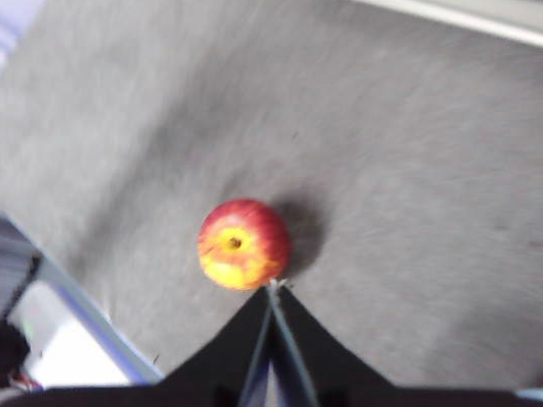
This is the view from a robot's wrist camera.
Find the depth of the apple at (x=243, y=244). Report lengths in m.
Somewhere near 0.36m.
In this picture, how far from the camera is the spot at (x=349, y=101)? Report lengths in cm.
About 42cm.
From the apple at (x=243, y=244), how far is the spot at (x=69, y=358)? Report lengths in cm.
About 26cm apart.
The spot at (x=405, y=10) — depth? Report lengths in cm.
I'd say 39cm.
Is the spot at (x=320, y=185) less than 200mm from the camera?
No
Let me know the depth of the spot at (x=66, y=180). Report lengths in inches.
22in from the camera.
